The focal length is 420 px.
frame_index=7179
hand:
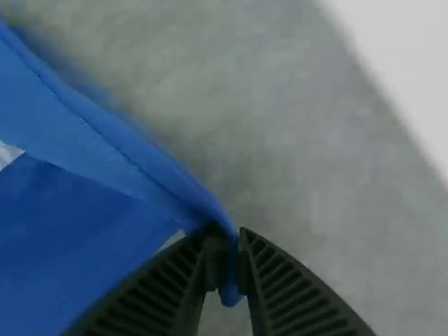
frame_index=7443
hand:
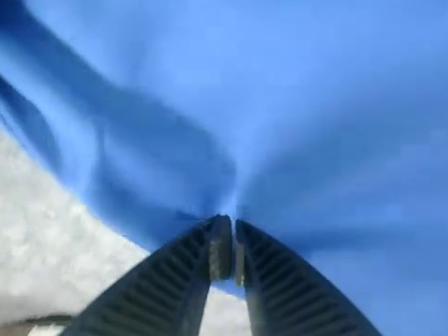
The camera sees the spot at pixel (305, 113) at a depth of 0.120 m.
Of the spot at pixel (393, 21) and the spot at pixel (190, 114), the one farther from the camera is the spot at pixel (190, 114).
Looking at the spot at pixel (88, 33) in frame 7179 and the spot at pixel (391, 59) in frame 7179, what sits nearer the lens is the spot at pixel (88, 33) in frame 7179.
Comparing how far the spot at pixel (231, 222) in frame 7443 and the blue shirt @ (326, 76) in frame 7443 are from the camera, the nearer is the blue shirt @ (326, 76) in frame 7443.
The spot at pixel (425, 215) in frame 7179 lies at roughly 0.377 m from the camera.
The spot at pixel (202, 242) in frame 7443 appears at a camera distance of 0.120 m.
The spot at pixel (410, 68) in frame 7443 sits 0.107 m from the camera.
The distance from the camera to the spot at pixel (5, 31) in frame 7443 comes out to 0.121 m.
